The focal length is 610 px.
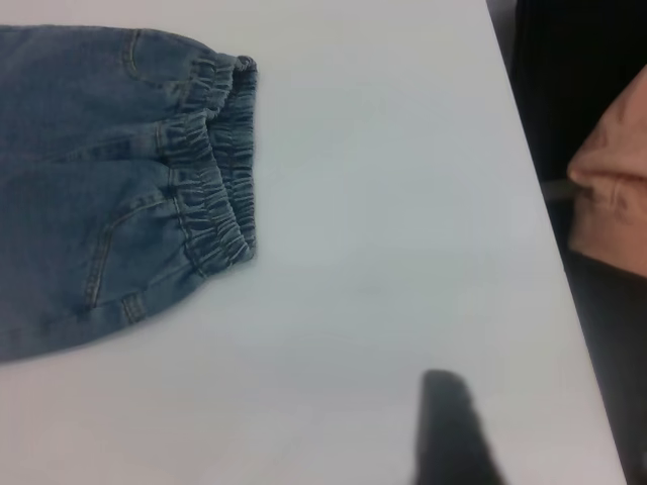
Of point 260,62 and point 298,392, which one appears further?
point 260,62

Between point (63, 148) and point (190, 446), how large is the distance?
0.273m

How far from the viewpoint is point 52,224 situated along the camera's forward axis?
1.631 ft

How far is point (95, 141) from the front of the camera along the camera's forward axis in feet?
1.726

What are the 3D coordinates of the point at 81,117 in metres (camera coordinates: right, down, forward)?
(-0.205, -0.113, 0.537)

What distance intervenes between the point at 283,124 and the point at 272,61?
0.087 meters

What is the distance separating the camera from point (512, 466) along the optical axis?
40.4cm

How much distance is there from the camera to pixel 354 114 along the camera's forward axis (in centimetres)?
57.3

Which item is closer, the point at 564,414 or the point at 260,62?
the point at 564,414

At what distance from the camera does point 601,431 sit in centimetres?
41.3

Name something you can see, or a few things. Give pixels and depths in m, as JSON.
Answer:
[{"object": "waistband", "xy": [207, 192], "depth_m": 0.513}]

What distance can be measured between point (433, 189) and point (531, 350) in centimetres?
15.6

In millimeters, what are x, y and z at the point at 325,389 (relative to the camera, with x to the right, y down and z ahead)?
(5, 100, 435)

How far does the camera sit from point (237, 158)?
0.539 meters

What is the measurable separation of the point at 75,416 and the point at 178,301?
0.348 feet

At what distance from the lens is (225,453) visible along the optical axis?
0.414m

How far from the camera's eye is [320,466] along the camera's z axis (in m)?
0.407
